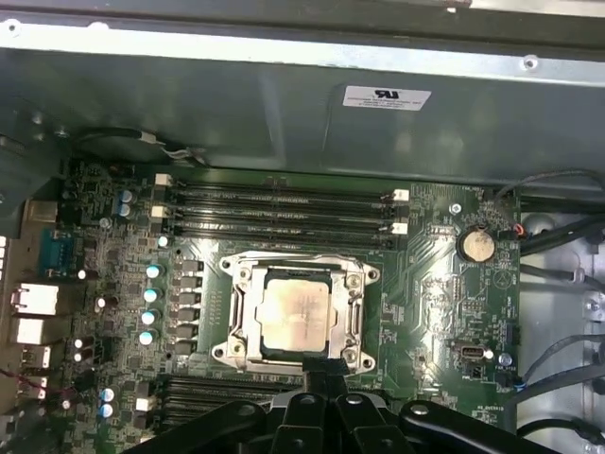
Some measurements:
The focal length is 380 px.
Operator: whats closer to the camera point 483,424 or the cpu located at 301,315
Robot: point 483,424
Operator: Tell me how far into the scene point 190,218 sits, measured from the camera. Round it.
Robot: 25 centimetres
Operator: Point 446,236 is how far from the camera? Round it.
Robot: 25 centimetres
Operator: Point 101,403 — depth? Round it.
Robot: 23 centimetres
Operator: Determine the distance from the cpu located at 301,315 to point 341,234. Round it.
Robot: 6 centimetres
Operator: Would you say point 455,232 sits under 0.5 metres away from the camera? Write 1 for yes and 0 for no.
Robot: 1
